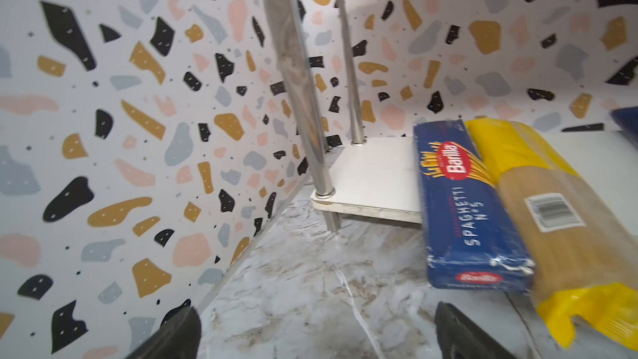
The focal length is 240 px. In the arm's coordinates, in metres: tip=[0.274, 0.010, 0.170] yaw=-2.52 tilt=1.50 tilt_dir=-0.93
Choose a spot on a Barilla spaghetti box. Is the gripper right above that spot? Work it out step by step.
Barilla spaghetti box: at (479, 256)
Going straight down, the gripper lands: below the picture
Gap right in the picture ≈ 0.110 m
Gap up in the picture ≈ 0.070 m
Picture right, in the arm's axes = (cos(yaw), sin(yaw)) = (cos(-2.52), sin(-2.52)) = (-0.813, -0.582)
Picture up, in the arm's axes = (-sin(yaw), cos(yaw)) = (0.582, -0.813)
Move = gap right · picture right + gap up · picture up = 0.110 · (-0.813, -0.582) + 0.070 · (0.582, -0.813) = (-0.049, -0.121) m
Goal = tip + move = (0.274, 0.010) + (-0.049, -0.121) = (0.225, -0.111) m
Length of the move = √((-0.049)² + (-0.121)²) = 0.131 m
Lined up (within 0.02 m)? 0.131 ≥ 0.02, so no
